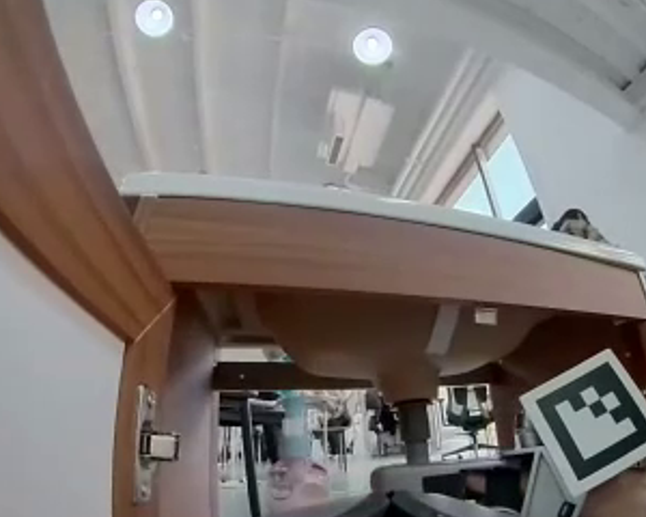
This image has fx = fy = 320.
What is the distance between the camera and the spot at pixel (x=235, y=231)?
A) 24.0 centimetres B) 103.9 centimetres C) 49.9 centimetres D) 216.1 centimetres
A
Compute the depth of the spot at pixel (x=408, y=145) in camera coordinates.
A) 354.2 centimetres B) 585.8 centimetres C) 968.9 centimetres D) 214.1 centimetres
B
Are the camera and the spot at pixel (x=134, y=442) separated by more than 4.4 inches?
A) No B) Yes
B
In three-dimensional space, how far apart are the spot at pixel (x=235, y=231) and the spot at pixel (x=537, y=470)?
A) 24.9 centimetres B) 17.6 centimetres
A
